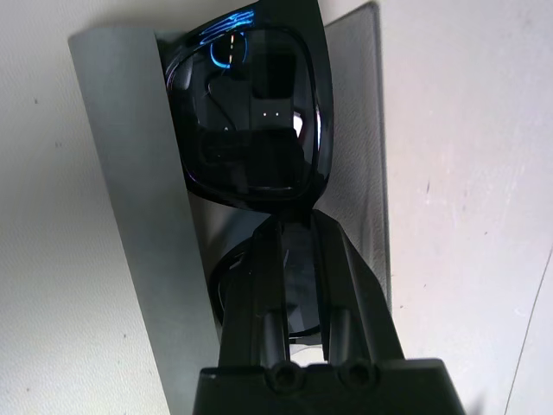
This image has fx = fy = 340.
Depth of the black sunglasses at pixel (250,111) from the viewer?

0.116 meters from the camera.

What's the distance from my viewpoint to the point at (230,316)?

Estimated at 0.084 meters.

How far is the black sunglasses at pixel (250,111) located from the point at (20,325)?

~0.106 meters

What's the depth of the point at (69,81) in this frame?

It's 0.107 meters away.

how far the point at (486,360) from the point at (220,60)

Roughly 0.324 meters.

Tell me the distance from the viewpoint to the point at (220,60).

Roughly 0.112 meters.

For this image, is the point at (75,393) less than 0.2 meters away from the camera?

Yes

